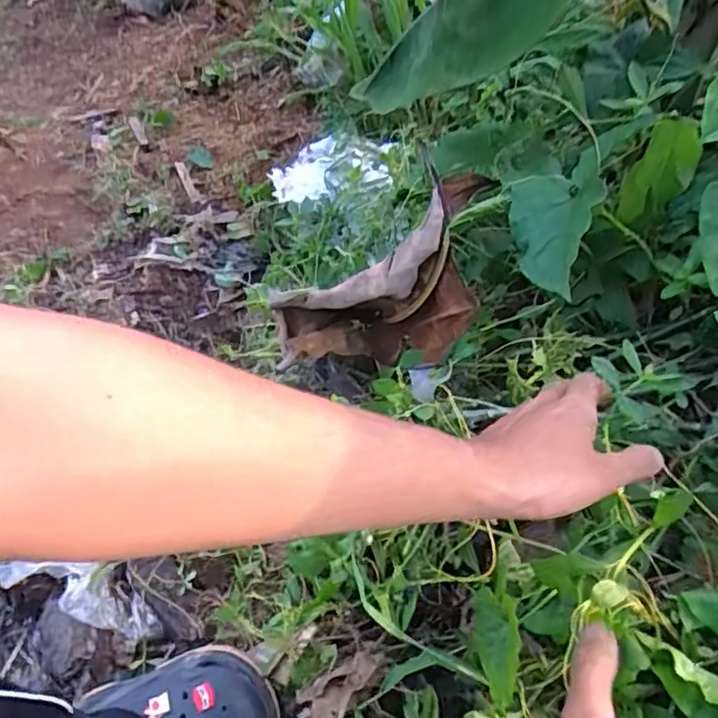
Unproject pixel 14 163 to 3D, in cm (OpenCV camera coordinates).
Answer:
(-97.5, -55.4, 174.7)

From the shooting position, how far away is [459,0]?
558 millimetres

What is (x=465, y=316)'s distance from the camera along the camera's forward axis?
626 millimetres

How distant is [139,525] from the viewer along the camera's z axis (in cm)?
22.2

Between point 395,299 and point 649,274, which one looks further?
point 395,299

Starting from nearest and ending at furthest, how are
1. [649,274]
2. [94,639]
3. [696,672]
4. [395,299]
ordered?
1. [696,672]
2. [649,274]
3. [395,299]
4. [94,639]

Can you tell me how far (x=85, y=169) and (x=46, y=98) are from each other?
51.6 cm

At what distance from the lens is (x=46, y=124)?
1.836 m

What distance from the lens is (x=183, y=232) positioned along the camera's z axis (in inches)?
53.04

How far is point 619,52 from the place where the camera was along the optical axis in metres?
0.640

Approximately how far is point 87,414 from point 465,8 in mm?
518

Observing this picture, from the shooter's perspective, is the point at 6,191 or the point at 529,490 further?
the point at 6,191

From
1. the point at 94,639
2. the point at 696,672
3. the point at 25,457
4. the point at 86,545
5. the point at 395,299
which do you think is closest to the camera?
the point at 25,457

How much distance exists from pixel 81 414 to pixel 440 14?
50.5 centimetres

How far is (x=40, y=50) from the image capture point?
2.109 m

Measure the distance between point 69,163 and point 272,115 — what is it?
61.8cm

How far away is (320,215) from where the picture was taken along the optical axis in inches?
42.70

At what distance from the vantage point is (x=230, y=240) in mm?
1343

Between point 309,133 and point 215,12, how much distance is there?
71.4 centimetres

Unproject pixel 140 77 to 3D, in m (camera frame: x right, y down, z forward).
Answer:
(-0.630, -0.810, 1.774)

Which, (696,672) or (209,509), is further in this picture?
(696,672)

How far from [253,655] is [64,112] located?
1761mm

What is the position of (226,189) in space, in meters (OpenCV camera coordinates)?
(-0.304, -0.391, 1.421)
